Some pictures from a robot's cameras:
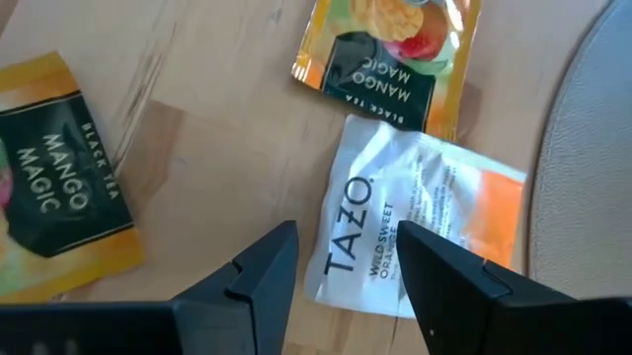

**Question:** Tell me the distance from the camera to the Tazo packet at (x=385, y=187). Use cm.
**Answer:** 10.0 centimeters

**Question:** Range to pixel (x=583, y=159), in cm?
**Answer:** 12.7 centimeters

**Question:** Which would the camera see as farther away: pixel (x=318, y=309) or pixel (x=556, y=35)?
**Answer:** pixel (x=556, y=35)

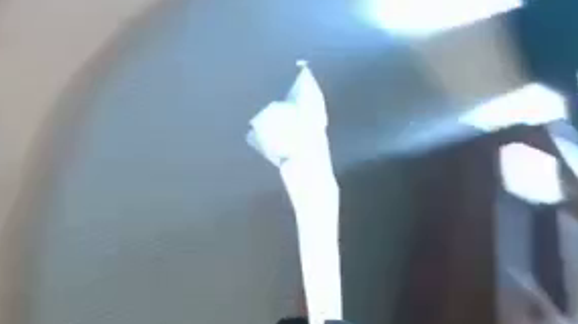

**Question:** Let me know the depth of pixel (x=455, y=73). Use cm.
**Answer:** 41.5 centimeters

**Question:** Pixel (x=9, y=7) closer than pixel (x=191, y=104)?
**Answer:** yes

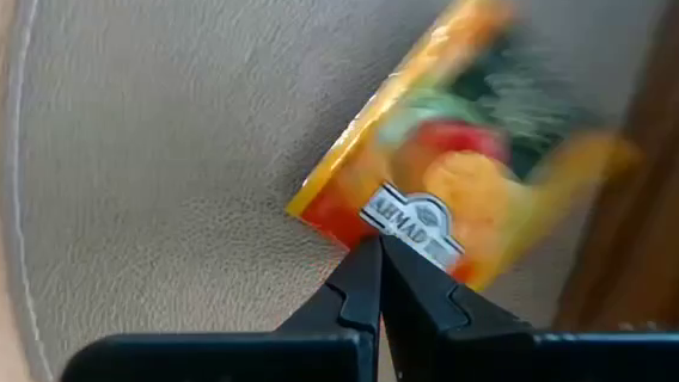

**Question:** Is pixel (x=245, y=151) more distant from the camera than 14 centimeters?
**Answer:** no

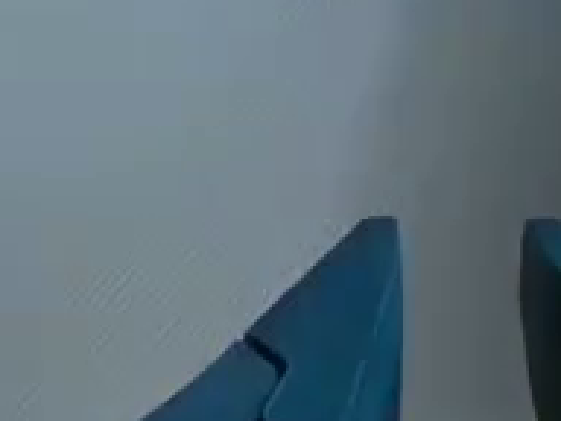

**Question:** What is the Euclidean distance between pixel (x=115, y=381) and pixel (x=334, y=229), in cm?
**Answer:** 4.5 centimeters

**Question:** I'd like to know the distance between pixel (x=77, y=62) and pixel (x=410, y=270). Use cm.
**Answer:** 7.0 centimeters

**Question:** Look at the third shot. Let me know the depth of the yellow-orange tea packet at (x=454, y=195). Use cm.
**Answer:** 10.3 centimeters

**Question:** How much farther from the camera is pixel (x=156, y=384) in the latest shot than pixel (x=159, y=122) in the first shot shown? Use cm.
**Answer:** 8.1 centimeters

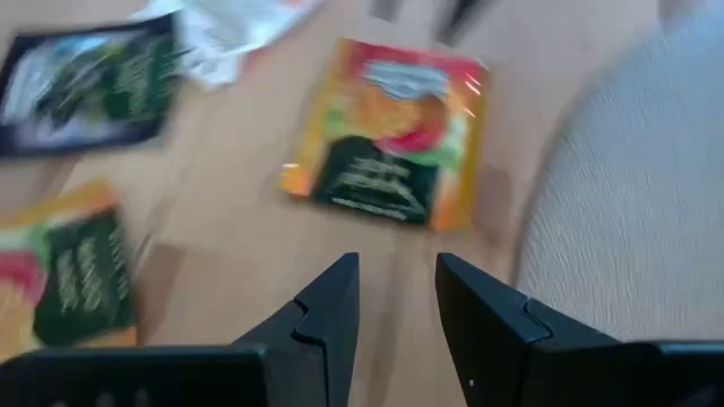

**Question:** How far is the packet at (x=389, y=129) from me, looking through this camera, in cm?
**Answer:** 13.7 centimeters

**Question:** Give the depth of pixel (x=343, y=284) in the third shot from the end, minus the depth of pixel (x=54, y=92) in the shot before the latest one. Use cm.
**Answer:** -8.9 centimeters

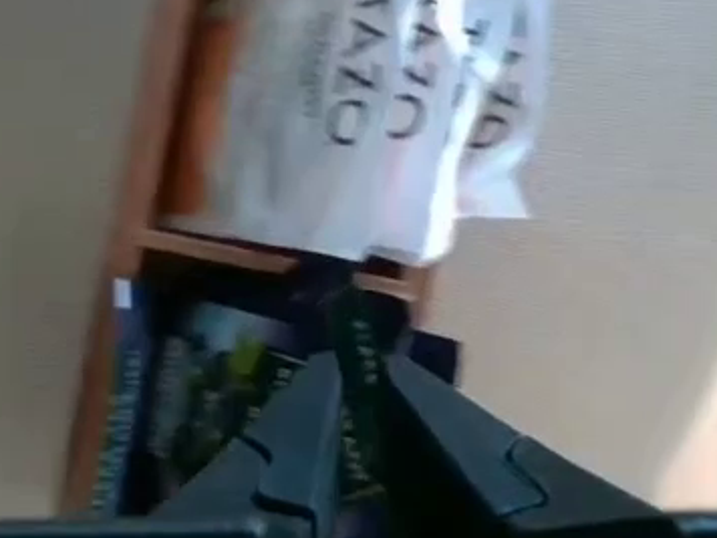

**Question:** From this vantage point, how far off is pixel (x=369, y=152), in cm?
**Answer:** 13.2 centimeters

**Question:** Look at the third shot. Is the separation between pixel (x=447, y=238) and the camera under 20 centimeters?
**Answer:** yes

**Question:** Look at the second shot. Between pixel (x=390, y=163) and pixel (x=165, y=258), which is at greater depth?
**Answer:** pixel (x=390, y=163)

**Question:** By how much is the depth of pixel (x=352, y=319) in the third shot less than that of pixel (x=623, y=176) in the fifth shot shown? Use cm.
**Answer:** 6.9 centimeters

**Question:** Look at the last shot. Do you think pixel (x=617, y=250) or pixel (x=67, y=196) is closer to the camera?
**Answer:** pixel (x=67, y=196)

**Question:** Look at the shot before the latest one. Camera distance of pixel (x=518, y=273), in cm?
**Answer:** 11.8 centimeters

